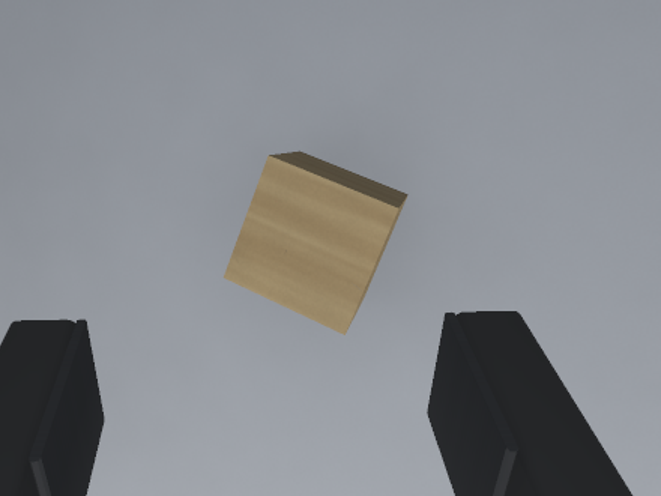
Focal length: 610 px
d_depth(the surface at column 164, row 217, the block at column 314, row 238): 4.7 centimeters.
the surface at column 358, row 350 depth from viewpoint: 20.5 centimeters.
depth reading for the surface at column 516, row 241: 19.0 centimeters.
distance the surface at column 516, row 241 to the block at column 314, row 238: 6.4 centimeters.
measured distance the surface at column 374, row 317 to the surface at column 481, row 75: 8.1 centimeters.
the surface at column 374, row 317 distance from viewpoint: 20.2 centimeters.
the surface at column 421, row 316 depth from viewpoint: 19.9 centimeters.
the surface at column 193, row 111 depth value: 20.1 centimeters.
